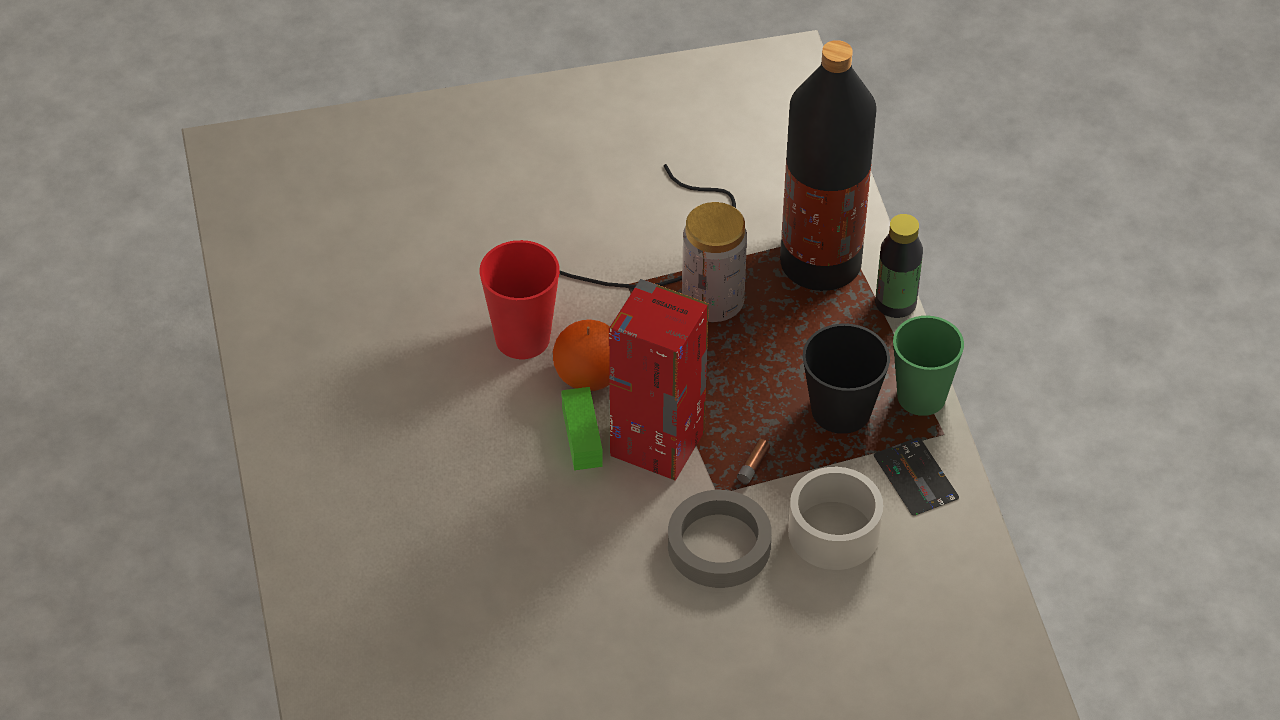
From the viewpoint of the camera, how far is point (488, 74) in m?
4.210

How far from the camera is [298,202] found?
10.065 ft

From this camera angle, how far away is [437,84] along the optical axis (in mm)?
4196

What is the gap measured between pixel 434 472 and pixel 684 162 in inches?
19.80

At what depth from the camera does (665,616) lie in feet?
8.923

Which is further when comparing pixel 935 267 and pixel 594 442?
pixel 935 267

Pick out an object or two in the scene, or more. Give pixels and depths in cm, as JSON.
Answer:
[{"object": "bottle", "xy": [899, 268], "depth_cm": 290.3}, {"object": "box", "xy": [658, 378], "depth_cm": 271.2}]

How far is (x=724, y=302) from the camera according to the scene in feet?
9.611

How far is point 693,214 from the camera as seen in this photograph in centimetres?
288.8

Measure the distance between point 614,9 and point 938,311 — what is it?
0.761 metres

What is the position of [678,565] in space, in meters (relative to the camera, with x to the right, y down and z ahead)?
(0.038, 0.201, 2.747)

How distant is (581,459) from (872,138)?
1.444 ft

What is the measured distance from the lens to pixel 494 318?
288.4 centimetres

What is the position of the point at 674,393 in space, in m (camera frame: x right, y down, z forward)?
(0.033, 0.032, 2.718)

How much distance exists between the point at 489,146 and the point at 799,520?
641 millimetres

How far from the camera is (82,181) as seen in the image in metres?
4.068

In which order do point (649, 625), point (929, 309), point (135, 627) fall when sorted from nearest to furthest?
1. point (649, 625)
2. point (135, 627)
3. point (929, 309)

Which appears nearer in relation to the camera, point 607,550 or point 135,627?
point 607,550
